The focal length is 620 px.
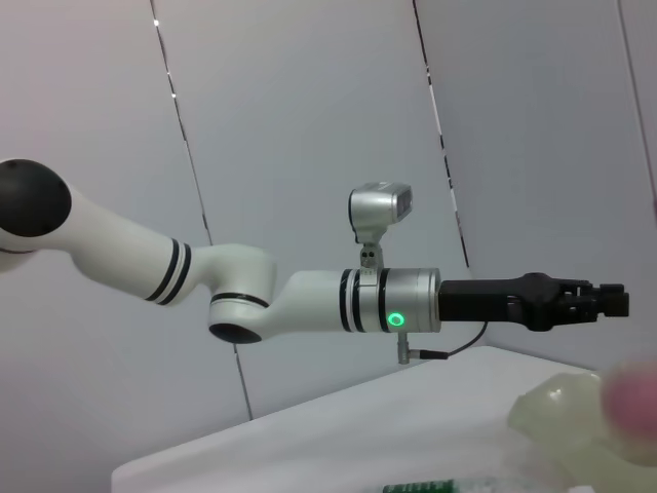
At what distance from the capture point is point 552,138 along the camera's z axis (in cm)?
76.5

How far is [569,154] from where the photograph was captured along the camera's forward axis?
74.7cm

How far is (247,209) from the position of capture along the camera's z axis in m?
0.92

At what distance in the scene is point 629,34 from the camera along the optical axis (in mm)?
626

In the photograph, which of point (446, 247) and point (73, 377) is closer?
point (73, 377)

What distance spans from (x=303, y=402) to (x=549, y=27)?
618 millimetres

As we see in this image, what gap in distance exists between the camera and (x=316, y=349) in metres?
0.96

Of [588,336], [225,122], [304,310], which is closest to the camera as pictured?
[304,310]

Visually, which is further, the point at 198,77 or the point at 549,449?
the point at 198,77

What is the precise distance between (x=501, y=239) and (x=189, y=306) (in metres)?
0.47

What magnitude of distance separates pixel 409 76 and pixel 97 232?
0.62 m

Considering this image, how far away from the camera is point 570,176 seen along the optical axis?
755mm

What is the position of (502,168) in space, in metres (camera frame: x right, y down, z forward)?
(0.234, -0.111, 0.875)

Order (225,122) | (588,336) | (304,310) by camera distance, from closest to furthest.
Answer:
(304,310)
(588,336)
(225,122)

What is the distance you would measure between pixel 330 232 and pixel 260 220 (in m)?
0.11

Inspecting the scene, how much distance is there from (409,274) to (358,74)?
0.50 metres

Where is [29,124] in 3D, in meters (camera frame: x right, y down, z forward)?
(-0.403, -0.162, 0.827)

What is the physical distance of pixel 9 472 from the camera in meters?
0.82

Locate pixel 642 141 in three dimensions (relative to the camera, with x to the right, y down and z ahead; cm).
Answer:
(31.5, -11.0, 64.5)

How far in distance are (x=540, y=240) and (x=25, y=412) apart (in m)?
0.72

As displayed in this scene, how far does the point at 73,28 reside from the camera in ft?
2.77

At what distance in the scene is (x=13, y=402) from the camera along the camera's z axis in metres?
0.82

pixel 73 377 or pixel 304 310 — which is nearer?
pixel 304 310
